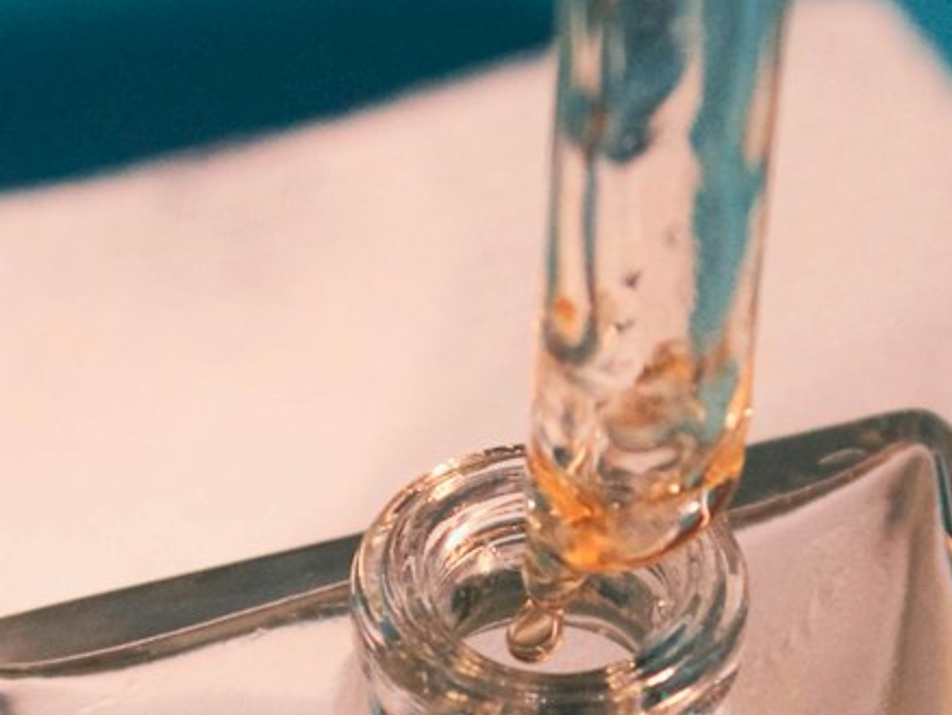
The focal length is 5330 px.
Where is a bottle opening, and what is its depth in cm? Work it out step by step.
Location: (531, 674)
Edges: (355, 579), (727, 683)
Size in the image = sqrt((727 - 355)^2 + (683 - 579)^2) = 386 px
Actual size ≈ 1.6 cm
Depth = focal length * actual size / size in the image = 5330 * 1.6 / 386 = 22.1 cm
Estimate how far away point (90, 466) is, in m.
0.276
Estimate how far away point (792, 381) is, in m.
0.280
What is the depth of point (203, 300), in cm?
28.3
